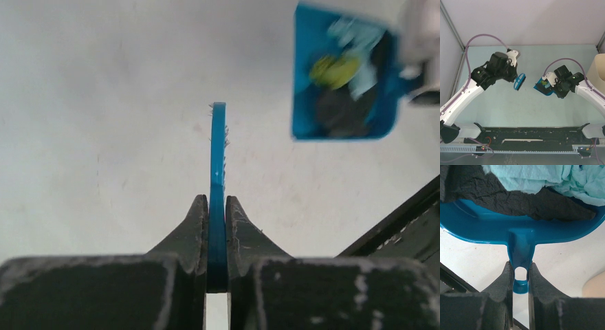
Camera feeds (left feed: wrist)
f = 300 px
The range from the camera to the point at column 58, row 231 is 38 centimetres.
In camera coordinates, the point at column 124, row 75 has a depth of 40 centimetres.
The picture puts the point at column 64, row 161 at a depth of 39 centimetres.
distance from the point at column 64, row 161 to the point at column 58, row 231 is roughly 9 centimetres
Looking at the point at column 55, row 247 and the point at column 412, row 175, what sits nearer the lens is the point at column 55, row 247.
